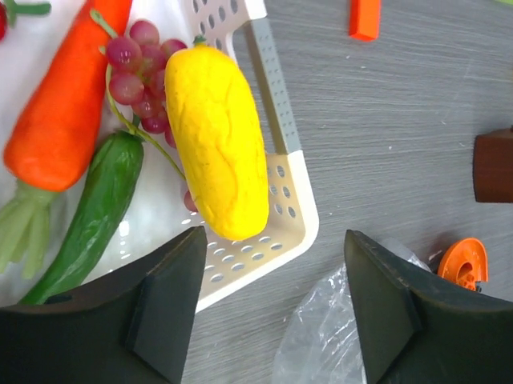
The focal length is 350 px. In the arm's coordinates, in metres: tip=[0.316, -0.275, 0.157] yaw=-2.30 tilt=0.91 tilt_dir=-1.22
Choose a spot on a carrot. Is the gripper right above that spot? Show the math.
Carrot: pixel (51, 143)
Spot straight below the gripper: (227, 218)
Error right in the picture ≈ -0.081 m
Error up in the picture ≈ 0.041 m
Picture right, in the arm's axes = (cos(yaw), sin(yaw)) = (cos(-2.30), sin(-2.30)) = (-0.666, -0.746)
Picture up, in the arm's axes = (-sin(yaw), cos(yaw)) = (0.746, -0.666)
Move = error right × picture right + error up × picture up = -0.081 × (-0.666, -0.746) + 0.041 × (0.746, -0.666) = (0.085, 0.033) m
Target = tip + move = (0.316, -0.275) + (0.085, 0.033) = (0.401, -0.242) m
Distance to move = √(0.085² + 0.033²) = 0.091 m
Lined up (within 0.02 m)? 0.091 ≥ 0.02, so no
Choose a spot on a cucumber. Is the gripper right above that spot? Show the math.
Cucumber: pixel (115, 166)
Spot straight below the gripper: (227, 218)
Error right in the picture ≈ -0.048 m
Error up in the picture ≈ 0.028 m
Picture right, in the arm's axes = (cos(yaw), sin(yaw)) = (cos(-2.30), sin(-2.30)) = (-0.666, -0.746)
Picture up, in the arm's axes = (-sin(yaw), cos(yaw)) = (0.746, -0.666)
Move = error right × picture right + error up × picture up = -0.048 × (-0.666, -0.746) + 0.028 × (0.746, -0.666) = (0.053, 0.017) m
Target = tip + move = (0.316, -0.275) + (0.053, 0.017) = (0.369, -0.258) m
Distance to move = √(0.053² + 0.017²) = 0.056 m
Lined up (within 0.02 m)? 0.056 ≥ 0.02, so no
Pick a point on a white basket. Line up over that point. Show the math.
White basket: pixel (240, 260)
Spot straight below the gripper: (227, 218)
Error right in the picture ≈ 0.021 m
Error up in the picture ≈ -0.034 m
Picture right, in the arm's axes = (cos(yaw), sin(yaw)) = (cos(-2.30), sin(-2.30)) = (-0.666, -0.746)
Picture up, in the arm's axes = (-sin(yaw), cos(yaw)) = (0.746, -0.666)
Move = error right × picture right + error up × picture up = 0.021 × (-0.666, -0.746) + (-0.034) × (0.746, -0.666) = (-0.039, 0.007) m
Target = tip + move = (0.316, -0.275) + (-0.039, 0.007) = (0.277, -0.268) m
Distance to move = √((-0.039)² + 0.007²) = 0.040 m
Lined up to begin with (within 0.02 m)? 0.040 ≥ 0.02, so no
